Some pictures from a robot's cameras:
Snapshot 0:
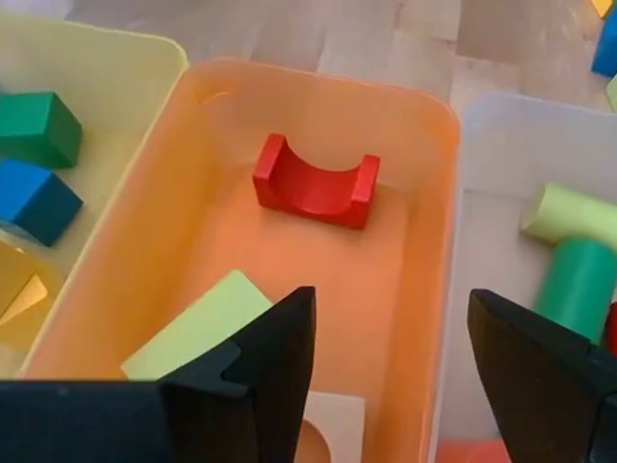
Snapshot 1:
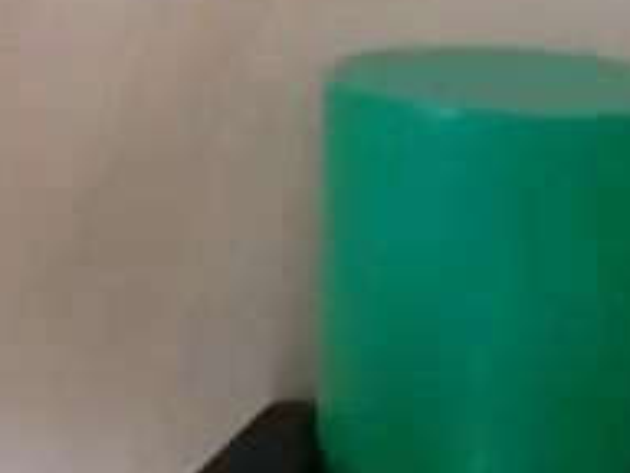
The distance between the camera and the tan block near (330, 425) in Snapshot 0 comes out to 15.7 cm.
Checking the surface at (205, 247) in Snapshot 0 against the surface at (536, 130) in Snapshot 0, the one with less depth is the surface at (536, 130) in Snapshot 0.
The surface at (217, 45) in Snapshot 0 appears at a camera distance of 30.3 cm.
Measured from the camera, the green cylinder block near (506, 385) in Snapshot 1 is 7.9 cm away.
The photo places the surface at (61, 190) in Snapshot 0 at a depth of 22.4 cm.
